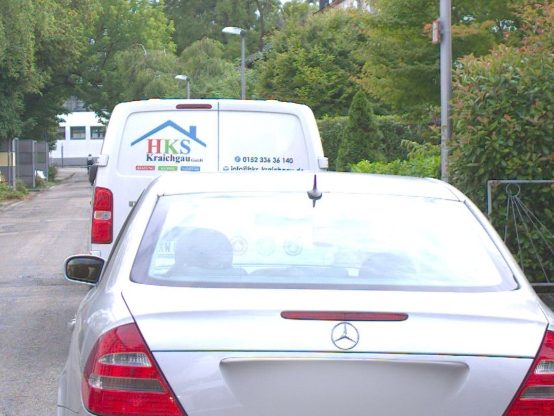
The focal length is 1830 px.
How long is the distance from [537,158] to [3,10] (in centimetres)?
3593

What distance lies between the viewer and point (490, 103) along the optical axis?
1537 cm

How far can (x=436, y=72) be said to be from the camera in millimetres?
19156

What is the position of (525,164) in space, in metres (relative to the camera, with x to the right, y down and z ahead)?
(2.04, -0.36, 15.15)

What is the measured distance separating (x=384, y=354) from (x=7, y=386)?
6.84 metres

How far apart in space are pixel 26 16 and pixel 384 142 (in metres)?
28.9

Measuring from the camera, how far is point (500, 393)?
553 cm

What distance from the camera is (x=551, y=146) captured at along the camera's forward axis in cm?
1517

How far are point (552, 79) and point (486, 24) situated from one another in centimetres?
461

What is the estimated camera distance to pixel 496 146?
1516 centimetres

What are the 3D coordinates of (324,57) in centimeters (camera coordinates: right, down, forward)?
(93, -289, 3536)

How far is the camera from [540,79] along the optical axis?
15.3 metres

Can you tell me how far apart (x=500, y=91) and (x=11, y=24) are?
3574 cm

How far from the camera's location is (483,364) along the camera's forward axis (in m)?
5.54

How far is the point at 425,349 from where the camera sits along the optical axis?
18.0ft

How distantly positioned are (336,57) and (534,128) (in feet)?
66.4

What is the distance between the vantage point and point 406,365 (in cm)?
551

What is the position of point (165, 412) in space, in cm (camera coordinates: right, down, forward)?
(-33, 61, 546)
